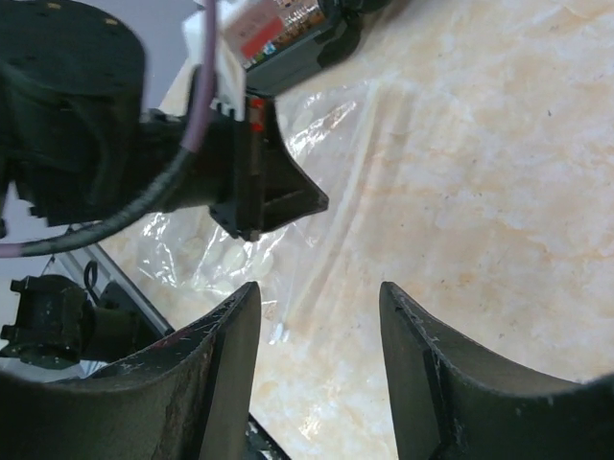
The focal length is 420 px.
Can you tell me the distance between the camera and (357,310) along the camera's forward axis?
368 mm

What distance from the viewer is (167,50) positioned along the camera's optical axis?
735 millimetres

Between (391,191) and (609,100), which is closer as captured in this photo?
(609,100)

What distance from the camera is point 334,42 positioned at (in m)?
0.451

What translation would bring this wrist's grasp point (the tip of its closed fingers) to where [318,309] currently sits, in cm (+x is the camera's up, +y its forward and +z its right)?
(-5.3, 24.4, 0.6)

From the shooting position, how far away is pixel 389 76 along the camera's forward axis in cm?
43.2

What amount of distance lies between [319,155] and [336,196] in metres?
0.059

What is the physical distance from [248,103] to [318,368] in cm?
23.9

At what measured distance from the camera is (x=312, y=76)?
0.502 metres

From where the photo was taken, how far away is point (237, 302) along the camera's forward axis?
0.120 meters

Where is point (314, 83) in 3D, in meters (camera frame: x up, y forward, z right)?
(0.175, 0.497, 0.009)

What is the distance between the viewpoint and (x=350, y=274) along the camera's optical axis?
0.384 metres

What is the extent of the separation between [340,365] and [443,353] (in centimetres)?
29.3

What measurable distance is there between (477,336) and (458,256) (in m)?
0.065

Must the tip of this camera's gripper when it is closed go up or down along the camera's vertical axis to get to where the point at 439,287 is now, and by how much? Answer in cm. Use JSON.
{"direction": "down", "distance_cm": 2.5}

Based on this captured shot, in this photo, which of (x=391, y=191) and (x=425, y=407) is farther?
(x=391, y=191)

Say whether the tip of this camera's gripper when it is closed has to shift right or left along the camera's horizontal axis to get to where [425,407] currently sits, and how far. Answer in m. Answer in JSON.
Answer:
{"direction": "right", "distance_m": 0.019}

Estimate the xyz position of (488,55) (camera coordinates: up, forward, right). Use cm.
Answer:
(16.2, 37.2, 16.8)

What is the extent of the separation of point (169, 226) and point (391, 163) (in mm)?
327

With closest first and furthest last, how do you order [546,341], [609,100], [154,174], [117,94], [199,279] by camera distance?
1. [117,94]
2. [154,174]
3. [546,341]
4. [609,100]
5. [199,279]

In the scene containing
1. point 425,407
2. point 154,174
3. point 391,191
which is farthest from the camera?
point 391,191

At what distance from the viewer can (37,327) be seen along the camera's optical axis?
416mm

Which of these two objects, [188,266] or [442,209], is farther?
[188,266]

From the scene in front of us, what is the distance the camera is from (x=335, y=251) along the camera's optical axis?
403 mm

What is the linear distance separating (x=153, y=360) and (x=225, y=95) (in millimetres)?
192

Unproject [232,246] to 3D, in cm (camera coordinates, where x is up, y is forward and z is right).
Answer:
(-1.9, 48.6, -8.5)

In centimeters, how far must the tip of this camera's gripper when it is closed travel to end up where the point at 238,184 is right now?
13.4
